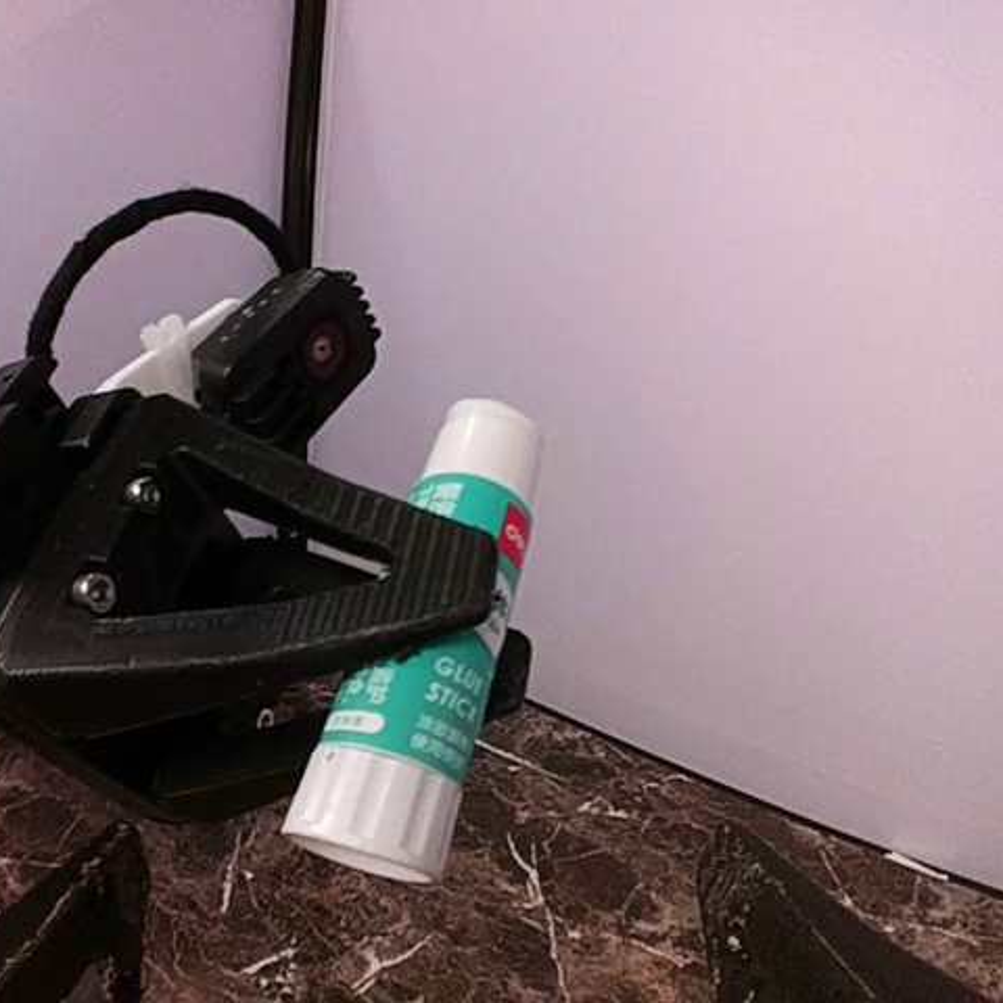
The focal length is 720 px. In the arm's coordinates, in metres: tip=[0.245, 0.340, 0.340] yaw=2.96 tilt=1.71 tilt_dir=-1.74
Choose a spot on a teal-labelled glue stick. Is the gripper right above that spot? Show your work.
Teal-labelled glue stick: at (372, 809)
Going straight down, the gripper lands at: (424, 866)
Error right in the picture ≈ -0.008 m
Error up in the picture ≈ 0.001 m
Picture right, in the arm's axes = (cos(yaw), sin(yaw)) = (cos(2.96), sin(2.96)) = (-0.984, 0.181)
Picture up, in the arm's axes = (-sin(yaw), cos(yaw)) = (-0.181, -0.984)
Move = error right · picture right + error up · picture up = -0.008 · (-0.984, 0.181) + 0.001 · (-0.181, -0.984) = (0.008, -0.002) m
Target = tip + move = (0.245, 0.340) + (0.008, -0.002) = (0.253, 0.338) m
Length of the move = √(0.008² + (-0.002)²) = 0.008 m
Lined up (within 0.02 m)? 0.008 < 0.02, so yes
